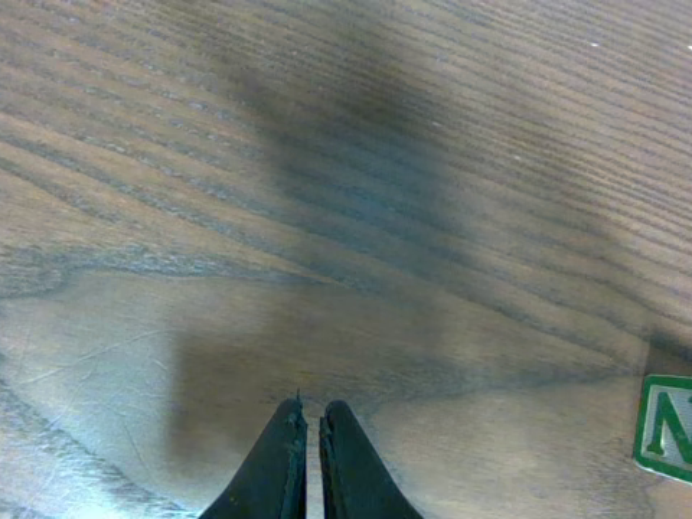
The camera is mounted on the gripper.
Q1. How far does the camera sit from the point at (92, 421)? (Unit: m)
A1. around 0.122 meters

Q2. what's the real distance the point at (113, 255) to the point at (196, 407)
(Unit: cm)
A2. around 4.9 centimeters

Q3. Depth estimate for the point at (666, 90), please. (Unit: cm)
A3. around 18.4 centimeters

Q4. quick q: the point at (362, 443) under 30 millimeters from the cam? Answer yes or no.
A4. no

